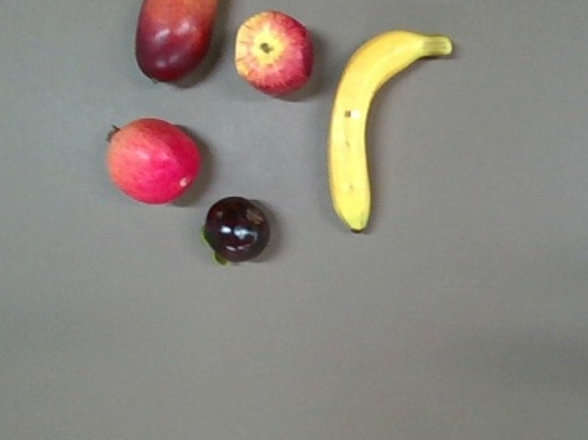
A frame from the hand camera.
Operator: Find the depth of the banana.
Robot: 549 mm
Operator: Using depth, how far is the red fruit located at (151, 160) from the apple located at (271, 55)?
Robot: 139 mm
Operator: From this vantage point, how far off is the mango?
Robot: 539 mm
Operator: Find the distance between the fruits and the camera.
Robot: 557 mm
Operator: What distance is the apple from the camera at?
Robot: 525 mm
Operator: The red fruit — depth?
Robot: 540 mm
